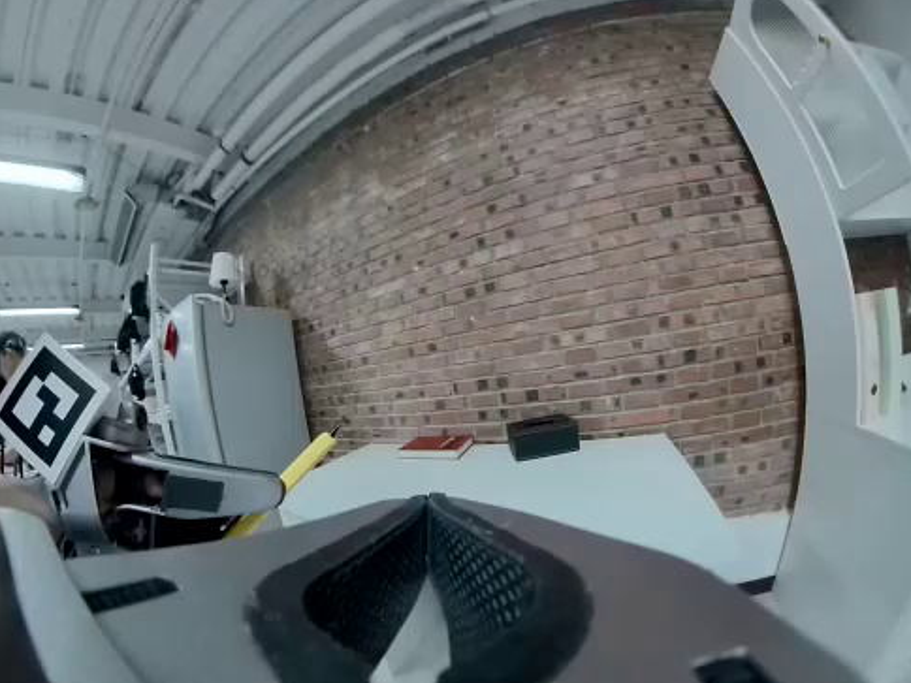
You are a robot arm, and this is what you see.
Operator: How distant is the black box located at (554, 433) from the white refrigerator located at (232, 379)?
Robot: 1.264 m.
